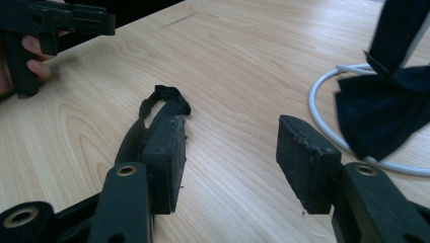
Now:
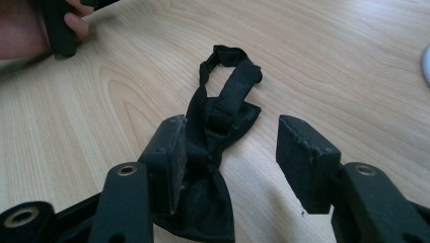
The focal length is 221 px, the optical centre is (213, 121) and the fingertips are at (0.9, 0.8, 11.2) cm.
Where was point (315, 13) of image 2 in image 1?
[242, 55]
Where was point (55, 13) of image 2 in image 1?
[18, 60]
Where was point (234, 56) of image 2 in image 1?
[171, 93]
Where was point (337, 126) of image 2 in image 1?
[243, 146]
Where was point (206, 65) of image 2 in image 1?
[147, 101]
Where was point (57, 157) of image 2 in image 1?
[14, 186]
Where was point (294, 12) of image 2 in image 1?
[226, 54]
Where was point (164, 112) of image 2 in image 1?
[112, 142]
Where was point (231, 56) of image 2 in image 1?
[169, 93]
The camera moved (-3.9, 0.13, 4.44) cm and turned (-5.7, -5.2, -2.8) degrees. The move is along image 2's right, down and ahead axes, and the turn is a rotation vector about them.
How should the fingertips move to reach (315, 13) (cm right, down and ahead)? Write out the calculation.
In image 1: (242, 55)
Lens distortion: small
Corrected for the turn = (242, 55) rotated by (5.7, 5.2, 2.8) degrees = (268, 31)
Shift in x = 268 − 315 = -47 px
Pixels from centre = 268 − 213 = 55 px
Depth = (focal length × move right − pixels from centre × move ahead) / shift = (221 × (-3.9) − 55 × 4.44) / (-47) = (-861.9 − 244.2) / (-47) = -1106.1 / (-47) = 23.5 cm
Right of the camera ≈ 11.0 cm
Down from the camera ≈ -11.7 cm
From the fingertips = (right, down, depth) − fingertips = (11.0, -11.7, 23.5) − (0.9, 0.8, 11.2) = (10.1, -12.5, 12.3) cm
Would the fingertips close on that exact spot? no
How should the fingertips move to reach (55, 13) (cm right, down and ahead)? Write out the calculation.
In image 1: (18, 60)
Lens distortion: small
Corrected for the turn = (18, 60) rotated by (5.7, 5.2, 2.8) degrees = (49, 32)
Shift in y = 32 − 13 = 19 px
Pixels from centre = 32 − 121 = -89 px
Depth = (focal length × move down − pixels from centre × move ahead) / shift = (221 × 0.13 − (-89) × 4.44) / 19 = (28.73 − (-395.16)) / 19 = 423.89 / 19 = 22.3 cm
Right of the camera ≈ -16.2 cm
Down from the camera ≈ -11.1 cm
From the fingertips = (right, down, depth) − fingertips = (-16.2, -11.1, 22.3) − (0.9, 0.8, 11.2) = (-17.1, -11.9, 11.1) cm
Would the fingertips close on that exact spot? no
